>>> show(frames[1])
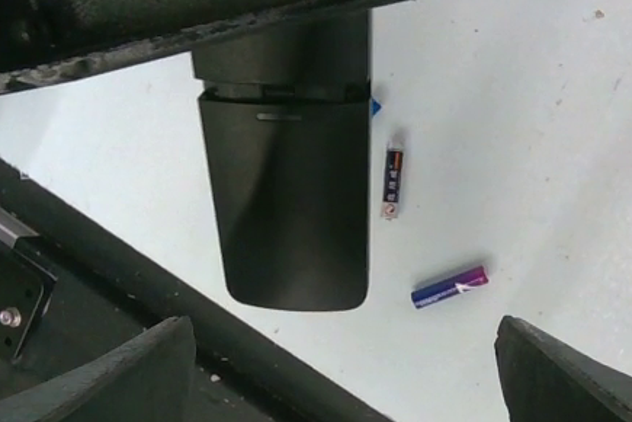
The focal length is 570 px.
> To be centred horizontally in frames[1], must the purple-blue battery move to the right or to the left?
left
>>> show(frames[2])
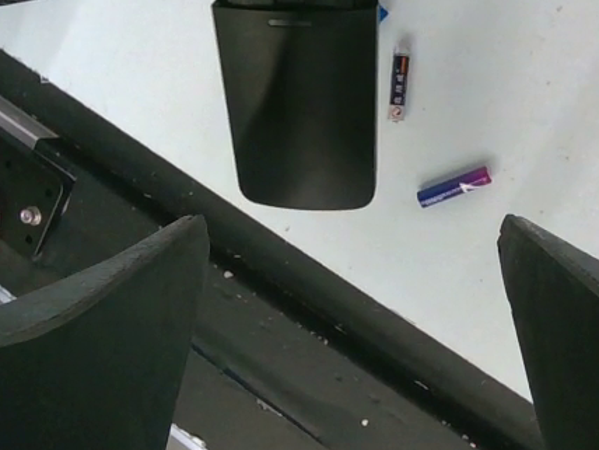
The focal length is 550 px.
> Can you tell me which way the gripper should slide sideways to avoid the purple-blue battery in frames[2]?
left
